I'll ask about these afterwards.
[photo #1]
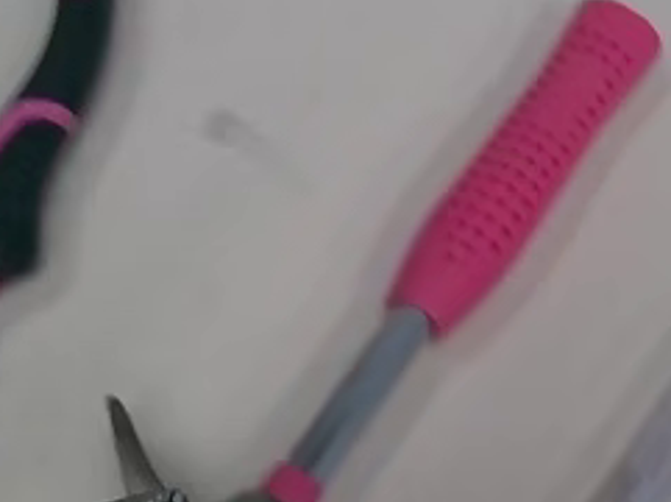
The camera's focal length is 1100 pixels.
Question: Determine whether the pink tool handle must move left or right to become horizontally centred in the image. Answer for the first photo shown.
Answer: left

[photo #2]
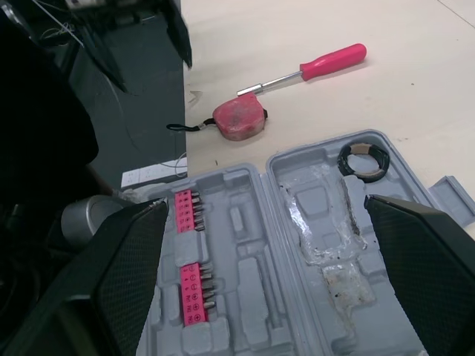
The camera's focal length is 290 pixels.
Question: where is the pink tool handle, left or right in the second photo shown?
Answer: right

